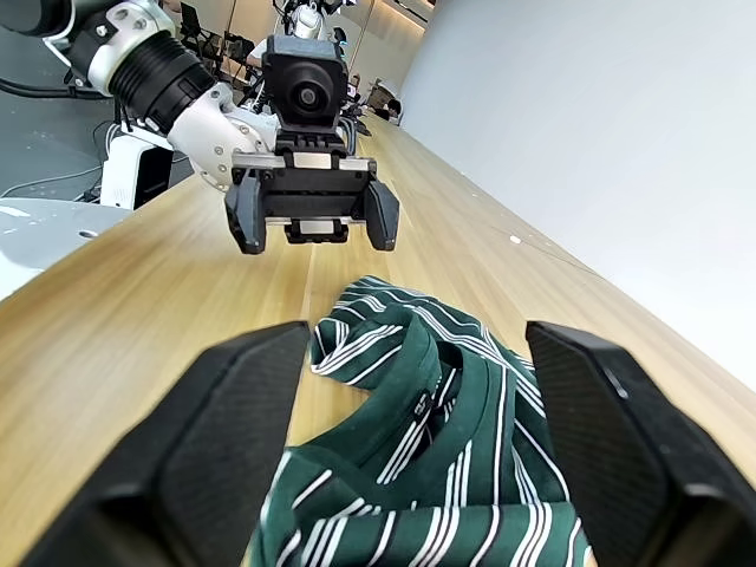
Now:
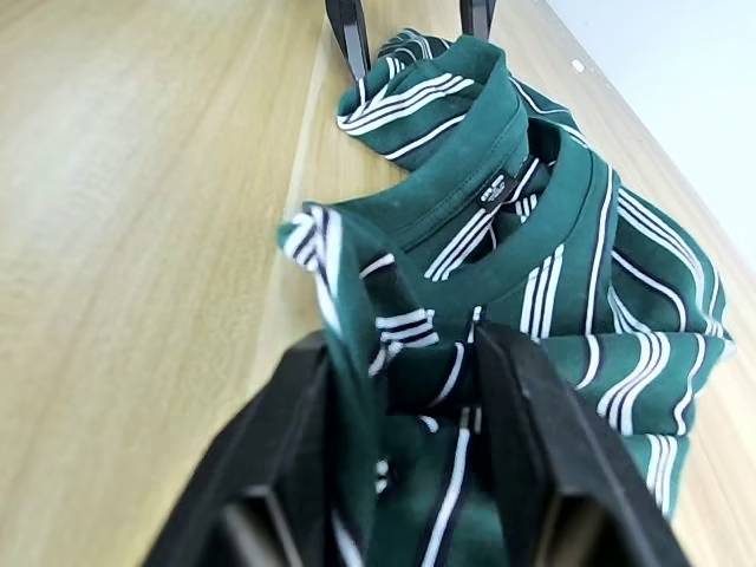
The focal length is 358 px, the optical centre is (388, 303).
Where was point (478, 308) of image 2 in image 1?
[415, 502]
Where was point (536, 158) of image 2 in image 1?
[454, 368]
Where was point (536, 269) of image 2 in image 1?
[453, 464]
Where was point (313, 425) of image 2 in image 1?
out of view
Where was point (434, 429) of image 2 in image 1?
out of view
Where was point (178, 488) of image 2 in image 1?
out of view
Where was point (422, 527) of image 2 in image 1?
out of view
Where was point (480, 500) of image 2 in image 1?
out of view
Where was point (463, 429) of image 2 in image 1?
out of view
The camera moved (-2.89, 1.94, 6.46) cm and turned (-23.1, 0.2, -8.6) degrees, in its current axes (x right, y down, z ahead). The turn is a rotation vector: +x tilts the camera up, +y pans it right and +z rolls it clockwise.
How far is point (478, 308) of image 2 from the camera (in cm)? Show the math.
Same point in image 1: (415, 502)
Lens distortion: small
Without the rotation = (415, 502) rotated by (23.1, -0.2, 8.6) degrees = (394, 342)
Shift in x = 394 - 478 = -84 px
Pixels from centre = 394 - 388 = 6 px
Depth = (focal length · move right - pixels from centre · move ahead) / shift = (358 · (-2.89) - 6 · 6.46) / (-84) = (-1034.62 - 38.76) / (-84) = -1073.38 / (-84) = 12.8 cm
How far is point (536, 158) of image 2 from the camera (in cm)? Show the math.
Same point in image 1: (454, 368)
Lens distortion: small
Without the rotation = (454, 368) rotated by (23.1, -0.2, 8.6) degrees = (453, 231)
Shift in x = 453 - 536 = -83 px
Pixels from centre = 453 - 388 = 65 px
Depth = (focal length · move right - pixels from centre · move ahead) / shift = (358 · (-2.89) - 65 · 6.46) / (-83) = (-1034.62 - 419.9) / (-83) = -1454.52 / (-83) = 17.5 cm
